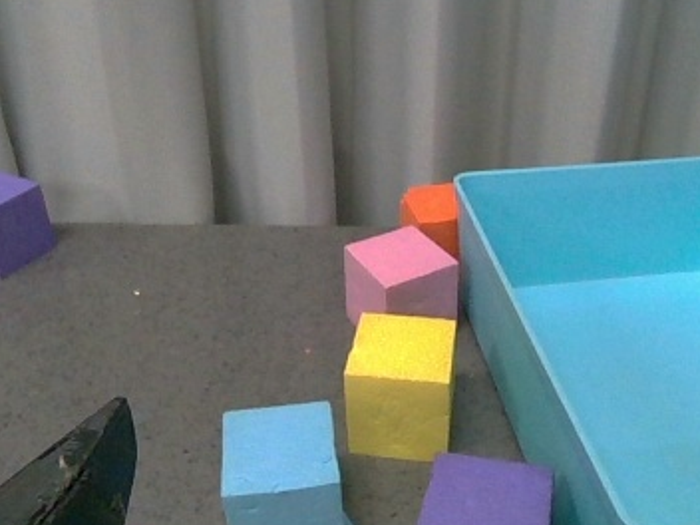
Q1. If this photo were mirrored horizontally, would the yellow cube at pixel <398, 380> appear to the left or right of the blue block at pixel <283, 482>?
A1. Left

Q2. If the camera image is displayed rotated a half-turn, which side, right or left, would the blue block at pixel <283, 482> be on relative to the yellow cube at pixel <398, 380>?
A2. Right

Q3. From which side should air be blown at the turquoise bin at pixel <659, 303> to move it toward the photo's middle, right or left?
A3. Right

